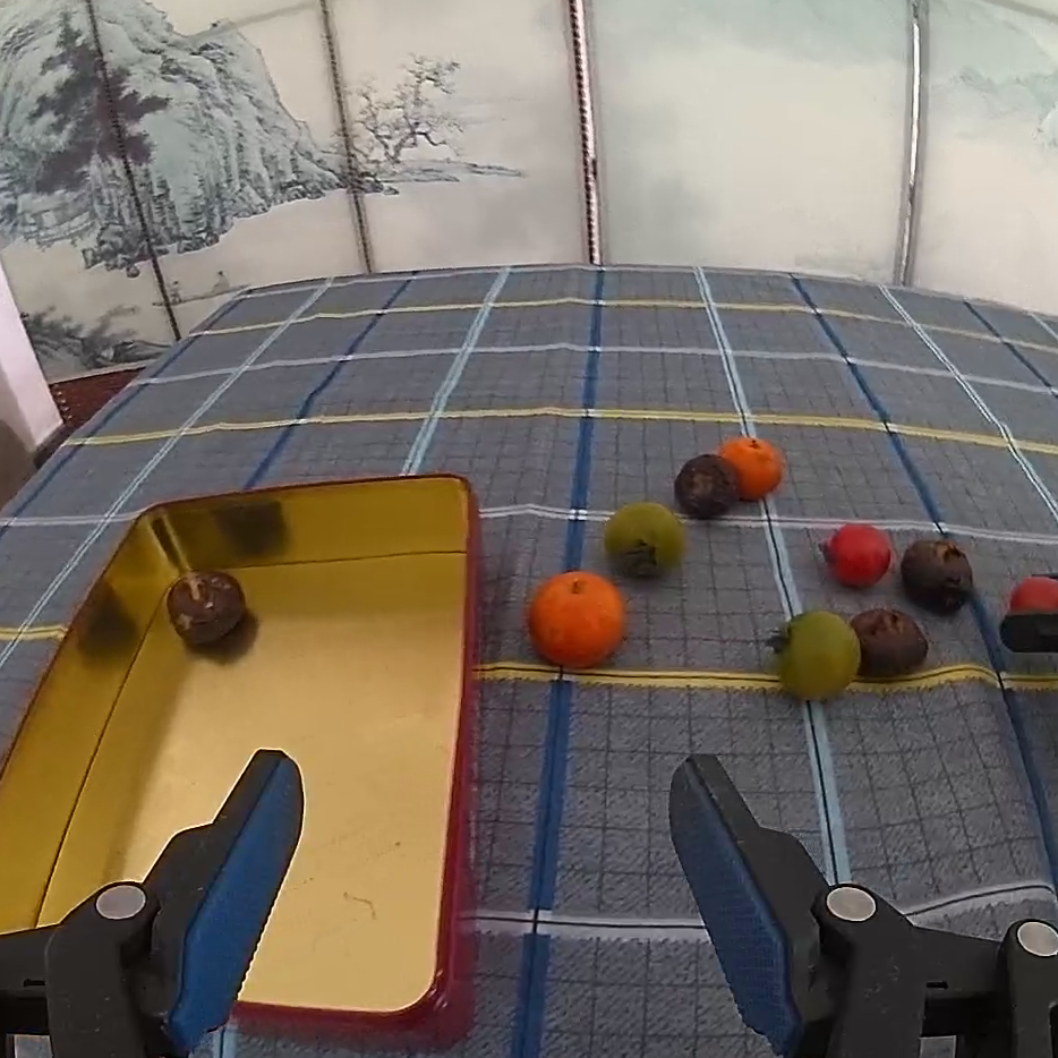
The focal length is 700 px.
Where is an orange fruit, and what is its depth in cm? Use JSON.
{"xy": [577, 613], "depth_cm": 27.1}
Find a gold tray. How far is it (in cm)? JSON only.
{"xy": [350, 674], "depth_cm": 29.7}
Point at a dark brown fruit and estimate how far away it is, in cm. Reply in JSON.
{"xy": [890, 638], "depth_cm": 25.1}
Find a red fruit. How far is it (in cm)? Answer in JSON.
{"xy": [860, 552], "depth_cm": 28.7}
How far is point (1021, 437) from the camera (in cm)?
38.6
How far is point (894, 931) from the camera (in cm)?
6.4
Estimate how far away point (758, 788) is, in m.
0.232
